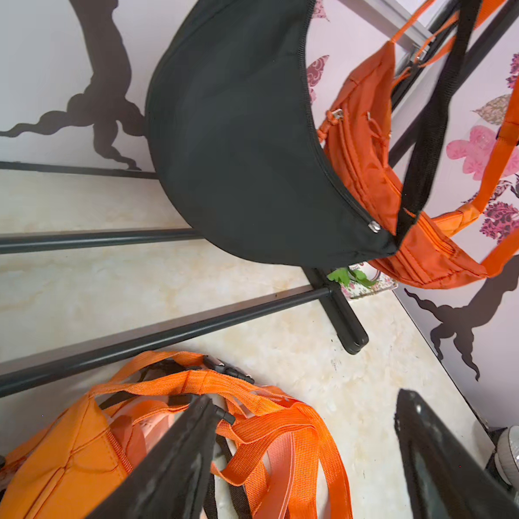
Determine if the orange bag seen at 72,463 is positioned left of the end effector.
yes
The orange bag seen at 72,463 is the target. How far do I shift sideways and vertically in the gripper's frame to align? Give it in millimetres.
The alignment correction needed for the orange bag seen at 72,463 in the gripper's frame is 165 millimetres left and 135 millimetres down.
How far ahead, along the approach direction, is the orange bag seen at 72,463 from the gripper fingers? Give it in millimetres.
The axial distance from the jaws to the orange bag seen at 72,463 is 58 millimetres.
